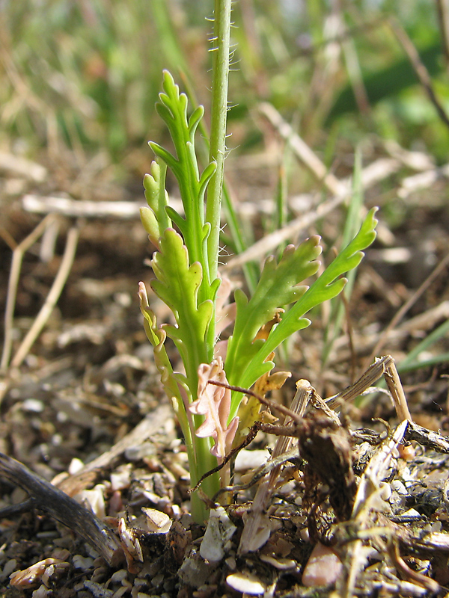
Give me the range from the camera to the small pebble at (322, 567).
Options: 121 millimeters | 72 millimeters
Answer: 72 millimeters
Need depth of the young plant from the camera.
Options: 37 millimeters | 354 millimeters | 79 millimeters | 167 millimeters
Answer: 79 millimeters
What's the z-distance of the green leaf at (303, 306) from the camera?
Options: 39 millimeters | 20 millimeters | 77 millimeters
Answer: 77 millimeters
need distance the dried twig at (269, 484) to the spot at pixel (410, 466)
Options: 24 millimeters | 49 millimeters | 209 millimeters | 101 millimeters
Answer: 24 millimeters
